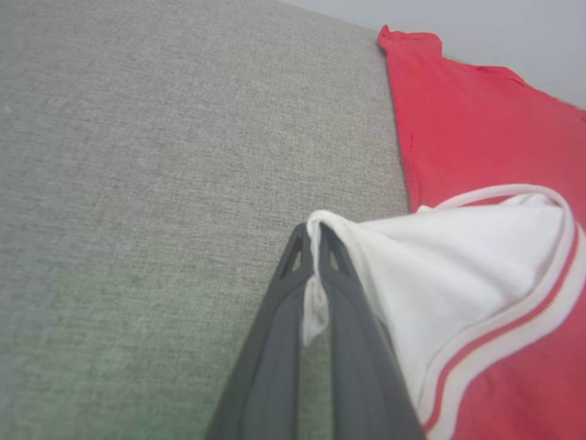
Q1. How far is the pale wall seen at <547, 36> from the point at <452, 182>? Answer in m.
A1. Around 0.505 metres, point to point.

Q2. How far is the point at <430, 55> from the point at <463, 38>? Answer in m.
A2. Around 0.266 metres, point to point.

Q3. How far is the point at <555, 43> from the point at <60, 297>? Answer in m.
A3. Around 0.707 metres, point to point.

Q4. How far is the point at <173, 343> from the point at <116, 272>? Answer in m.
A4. Around 0.034 metres, point to point.

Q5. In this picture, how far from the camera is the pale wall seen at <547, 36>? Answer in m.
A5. 0.439 metres.

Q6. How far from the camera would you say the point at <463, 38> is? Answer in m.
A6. 0.459 metres, roughly.

